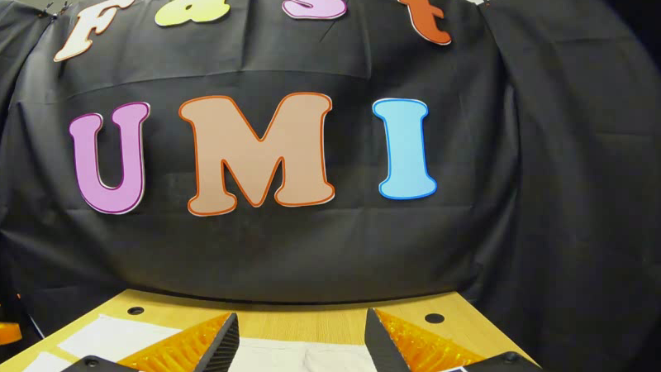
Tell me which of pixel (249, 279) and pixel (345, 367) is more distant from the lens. pixel (249, 279)
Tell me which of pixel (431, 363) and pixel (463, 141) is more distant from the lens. pixel (463, 141)
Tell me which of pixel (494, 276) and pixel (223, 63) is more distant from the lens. pixel (494, 276)
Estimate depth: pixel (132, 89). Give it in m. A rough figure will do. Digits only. 0.48
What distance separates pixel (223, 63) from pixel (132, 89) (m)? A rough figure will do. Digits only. 0.24
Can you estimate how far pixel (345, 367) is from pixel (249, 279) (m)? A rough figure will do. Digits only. 0.33
